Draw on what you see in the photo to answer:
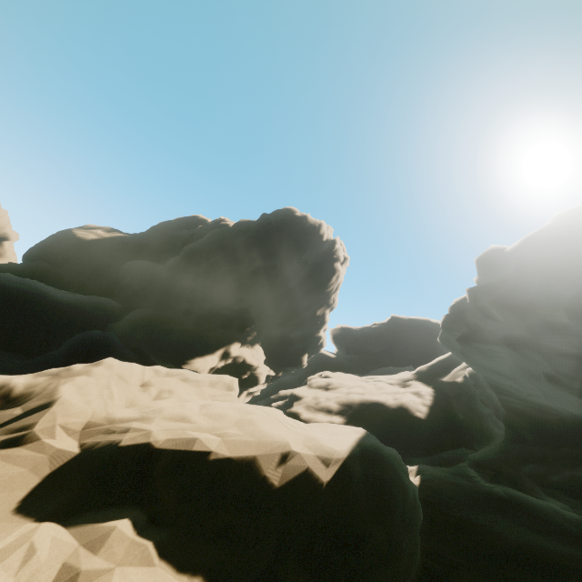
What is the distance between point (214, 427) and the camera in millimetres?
5477

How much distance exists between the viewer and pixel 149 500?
4.32 m

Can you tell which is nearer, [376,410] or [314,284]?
[376,410]

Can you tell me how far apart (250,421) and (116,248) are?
41377 mm

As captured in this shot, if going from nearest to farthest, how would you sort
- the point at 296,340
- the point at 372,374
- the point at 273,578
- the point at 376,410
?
the point at 273,578 → the point at 376,410 → the point at 296,340 → the point at 372,374

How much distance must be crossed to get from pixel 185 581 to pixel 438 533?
53.8 ft

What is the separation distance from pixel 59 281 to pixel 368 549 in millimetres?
43992

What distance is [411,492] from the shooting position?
18.0 feet

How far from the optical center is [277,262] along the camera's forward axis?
34.2 metres

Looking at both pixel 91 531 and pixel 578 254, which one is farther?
pixel 578 254

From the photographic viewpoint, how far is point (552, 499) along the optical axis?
12383mm

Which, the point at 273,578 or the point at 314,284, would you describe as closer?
the point at 273,578

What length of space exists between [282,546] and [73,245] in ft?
149

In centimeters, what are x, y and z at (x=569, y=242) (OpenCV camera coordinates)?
(689, -120, 720)

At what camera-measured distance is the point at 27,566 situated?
3.15m

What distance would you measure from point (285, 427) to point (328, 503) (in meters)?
1.60

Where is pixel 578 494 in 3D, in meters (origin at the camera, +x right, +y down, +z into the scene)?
(10.54, 7.44, 10.66)

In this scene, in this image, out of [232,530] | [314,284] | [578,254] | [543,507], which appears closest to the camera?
[232,530]

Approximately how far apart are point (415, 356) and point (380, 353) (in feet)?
21.1

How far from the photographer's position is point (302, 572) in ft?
13.1

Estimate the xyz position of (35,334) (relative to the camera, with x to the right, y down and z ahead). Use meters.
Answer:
(-19.15, 3.23, 21.77)

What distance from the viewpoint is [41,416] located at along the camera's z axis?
16.4ft

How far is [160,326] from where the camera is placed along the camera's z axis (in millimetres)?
26391
